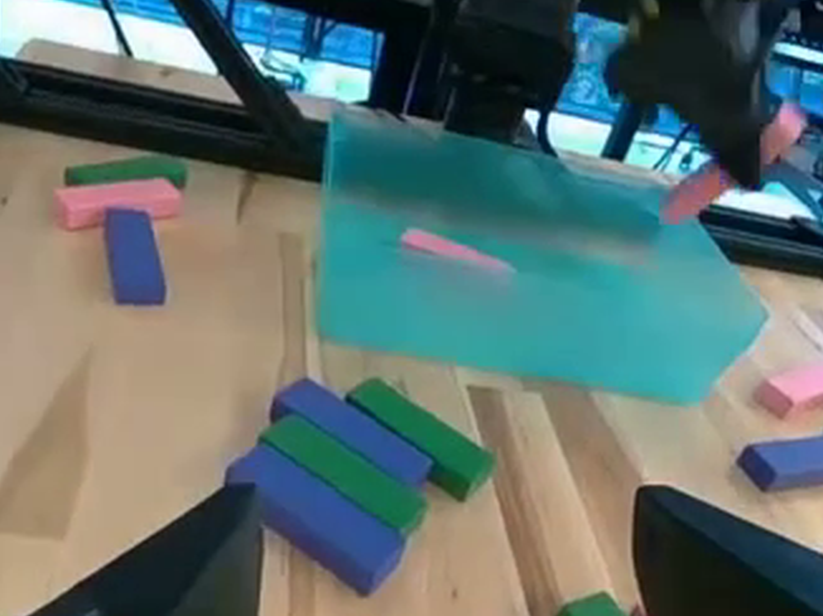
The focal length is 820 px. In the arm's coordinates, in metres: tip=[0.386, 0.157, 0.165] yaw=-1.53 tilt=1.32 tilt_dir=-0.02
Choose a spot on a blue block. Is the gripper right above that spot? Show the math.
Blue block: at (311, 513)
Spot straight below the gripper: below the image
Error right in the image ≈ -0.007 m
Error up in the image ≈ 0.155 m
Image right, in the arm's axes = (cos(yaw), sin(yaw)) = (cos(-1.53), sin(-1.53)) = (0.041, -0.999)
Image up, in the arm's axes = (-sin(yaw), cos(yaw)) = (0.999, 0.041)
Move = error right * image right + error up * image up = -0.007 * (0.041, -0.999) + 0.155 * (0.999, 0.041) = (0.155, 0.013) m
Goal = tip + move = (0.386, 0.157) + (0.155, 0.013) = (0.541, 0.170) m
Distance to move = sqrt(0.155^2 + 0.013^2) = 0.156 m
Lined up (within 0.02 m)? 0.156 >= 0.02, so no
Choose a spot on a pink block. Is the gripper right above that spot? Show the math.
Pink block: at (137, 195)
Spot straight below the gripper: below the image
Error right in the image ≈ -0.133 m
Error up in the image ≈ 0.388 m
Image right, in the arm's axes = (cos(yaw), sin(yaw)) = (cos(-1.53), sin(-1.53)) = (0.041, -0.999)
Image up, in the arm's axes = (-sin(yaw), cos(yaw)) = (0.999, 0.041)
Move = error right * image right + error up * image up = -0.133 * (0.041, -0.999) + 0.388 * (0.999, 0.041) = (0.382, 0.149) m
Goal = tip + move = (0.386, 0.157) + (0.382, 0.149) = (0.768, 0.306) m
Distance to move = sqrt(0.382^2 + 0.149^2) = 0.410 m
Lined up (within 0.02 m)? 0.410 >= 0.02, so no
